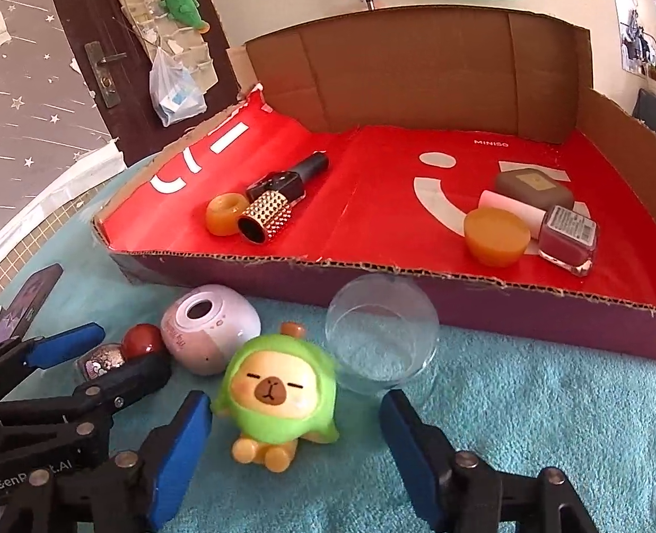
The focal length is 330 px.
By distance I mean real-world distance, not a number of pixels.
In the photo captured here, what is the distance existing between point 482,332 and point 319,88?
1.013 feet

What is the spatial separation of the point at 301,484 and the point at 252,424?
0.034 m

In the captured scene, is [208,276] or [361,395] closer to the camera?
[361,395]

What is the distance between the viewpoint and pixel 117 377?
0.375 feet

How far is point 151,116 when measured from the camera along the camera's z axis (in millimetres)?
947

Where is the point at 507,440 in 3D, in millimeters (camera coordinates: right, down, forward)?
(69, 61, 95)

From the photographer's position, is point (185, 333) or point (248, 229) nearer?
point (185, 333)

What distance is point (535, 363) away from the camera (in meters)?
0.115

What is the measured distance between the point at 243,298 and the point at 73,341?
4.85 inches

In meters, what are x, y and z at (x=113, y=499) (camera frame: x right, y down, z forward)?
(-0.046, 0.050, 0.045)

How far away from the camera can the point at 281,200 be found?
0.214 meters

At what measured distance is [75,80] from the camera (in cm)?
59.6

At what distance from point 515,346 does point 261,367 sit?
0.108 metres

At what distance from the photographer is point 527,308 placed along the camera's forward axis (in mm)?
103

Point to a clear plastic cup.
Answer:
(382, 339)

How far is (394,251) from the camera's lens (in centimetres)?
17.9

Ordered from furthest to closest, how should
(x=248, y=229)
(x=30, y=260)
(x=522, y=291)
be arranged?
(x=30, y=260) → (x=248, y=229) → (x=522, y=291)

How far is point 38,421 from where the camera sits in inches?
3.12
